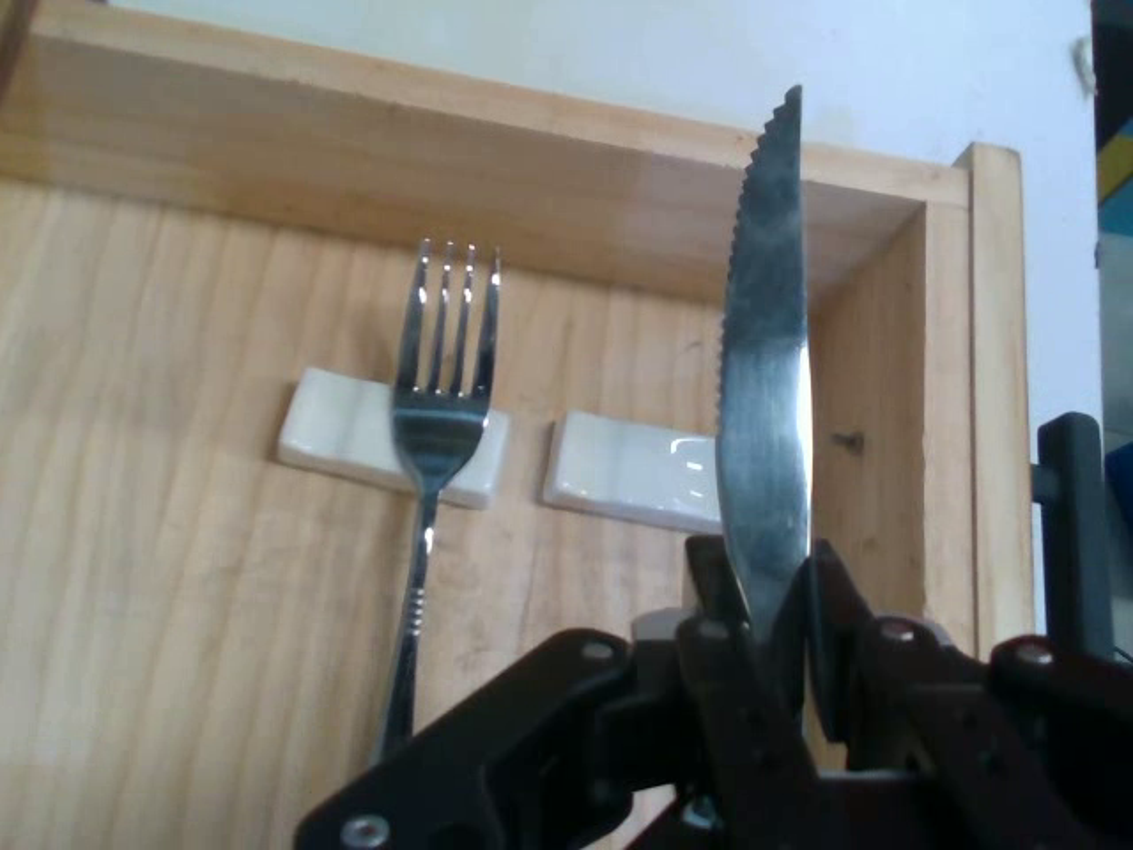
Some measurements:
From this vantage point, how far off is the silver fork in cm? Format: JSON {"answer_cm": 35.8}
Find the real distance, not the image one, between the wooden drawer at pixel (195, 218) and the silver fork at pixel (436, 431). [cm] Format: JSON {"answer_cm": 12.9}
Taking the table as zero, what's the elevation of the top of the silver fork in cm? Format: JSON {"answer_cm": 4.4}
